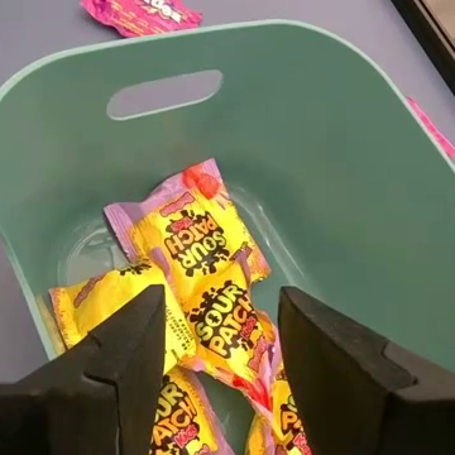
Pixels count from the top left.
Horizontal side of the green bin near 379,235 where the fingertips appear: left
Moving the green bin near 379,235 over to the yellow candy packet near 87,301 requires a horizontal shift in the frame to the left.
